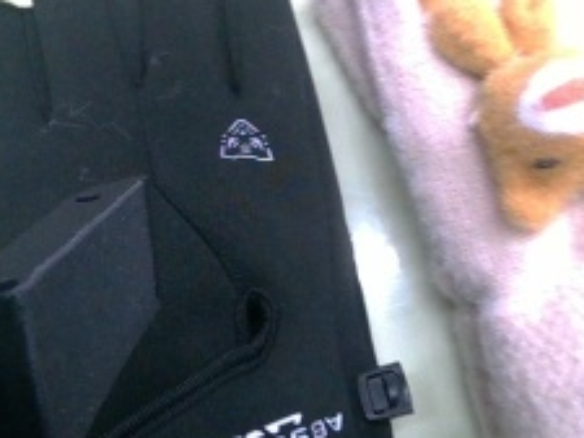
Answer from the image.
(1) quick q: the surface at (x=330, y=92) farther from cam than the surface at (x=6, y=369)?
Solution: yes
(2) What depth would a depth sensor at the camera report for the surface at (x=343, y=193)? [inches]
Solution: 7.3
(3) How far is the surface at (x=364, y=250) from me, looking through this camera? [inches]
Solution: 7.0
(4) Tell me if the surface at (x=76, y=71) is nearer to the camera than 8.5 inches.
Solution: yes
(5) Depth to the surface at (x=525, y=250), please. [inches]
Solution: 5.6
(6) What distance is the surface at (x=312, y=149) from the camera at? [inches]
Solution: 6.4
